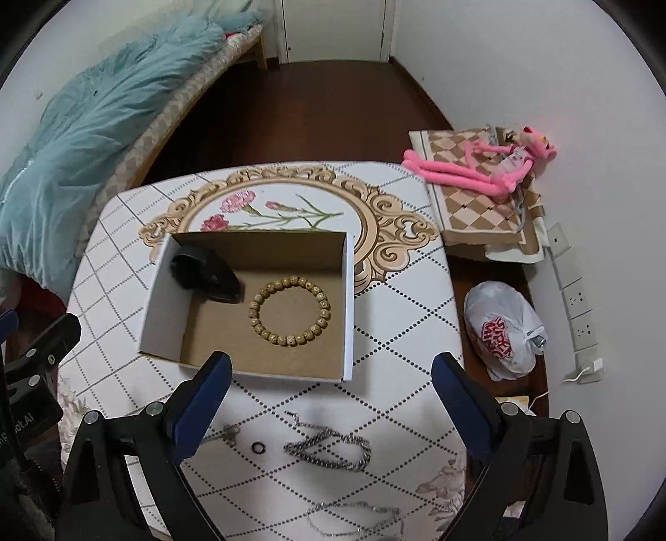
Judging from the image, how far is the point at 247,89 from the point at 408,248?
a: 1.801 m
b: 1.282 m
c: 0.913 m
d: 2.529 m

a

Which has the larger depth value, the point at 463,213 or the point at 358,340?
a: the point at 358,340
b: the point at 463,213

b

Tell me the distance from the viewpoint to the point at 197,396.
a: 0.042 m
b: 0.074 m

b

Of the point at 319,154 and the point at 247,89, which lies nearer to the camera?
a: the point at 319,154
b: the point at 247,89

a

